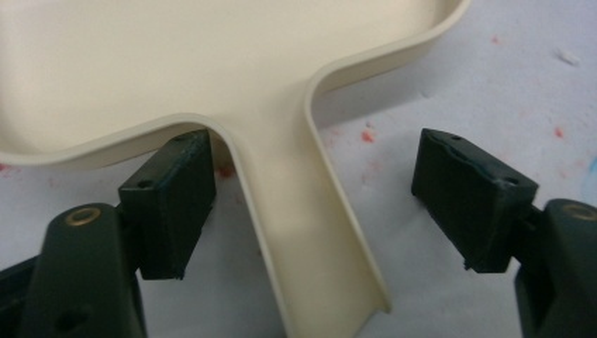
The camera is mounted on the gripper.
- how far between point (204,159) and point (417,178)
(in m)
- Between point (204,159) and point (417,178), the distance is 0.067 metres.
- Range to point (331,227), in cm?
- The range from the camera to point (331,227) is 10.0 centimetres.
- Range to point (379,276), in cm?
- In camera coordinates, point (379,276) has a depth of 9.5 centimetres.
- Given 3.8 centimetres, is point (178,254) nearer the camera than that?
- no
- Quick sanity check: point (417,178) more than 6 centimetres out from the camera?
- yes
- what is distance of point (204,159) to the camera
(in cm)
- Point (204,159) sits 8.6 centimetres from the camera.
